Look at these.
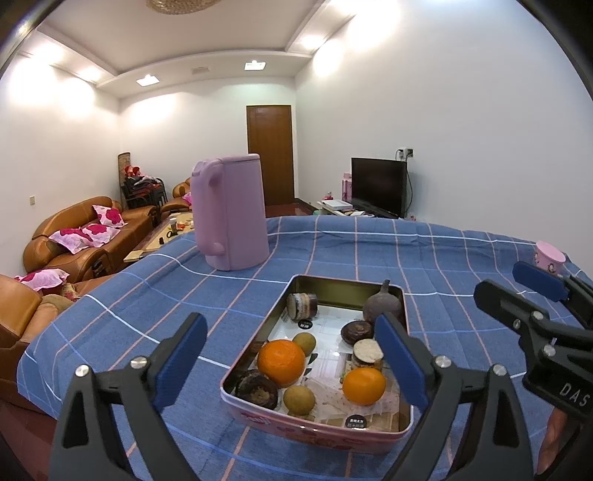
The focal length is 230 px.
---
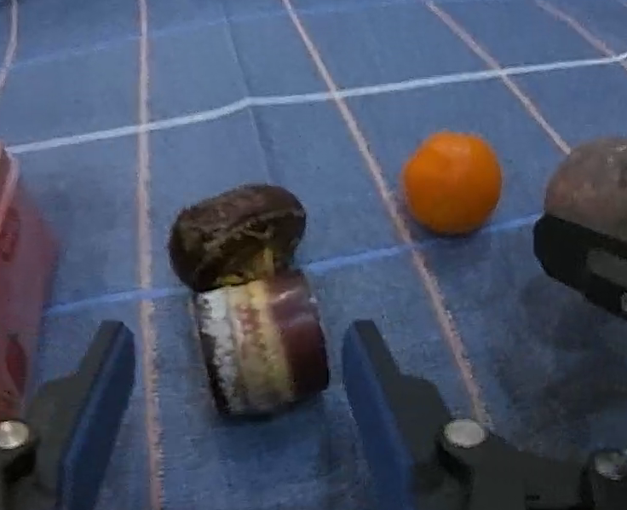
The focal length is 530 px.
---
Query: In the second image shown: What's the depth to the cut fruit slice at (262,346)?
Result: Approximately 0.12 m.
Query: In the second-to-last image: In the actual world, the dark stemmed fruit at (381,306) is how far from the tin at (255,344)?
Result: Just about 0.14 m.
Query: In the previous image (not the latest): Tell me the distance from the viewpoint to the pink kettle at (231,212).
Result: It's 0.39 m away.
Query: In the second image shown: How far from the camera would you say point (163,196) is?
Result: The depth is 0.19 m.
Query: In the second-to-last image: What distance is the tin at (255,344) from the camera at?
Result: The depth is 0.21 m.
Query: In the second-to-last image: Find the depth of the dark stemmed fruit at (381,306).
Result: Looks like 0.24 m.
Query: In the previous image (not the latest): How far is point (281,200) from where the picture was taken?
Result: 4.49 m or so.
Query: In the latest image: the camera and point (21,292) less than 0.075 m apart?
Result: No.
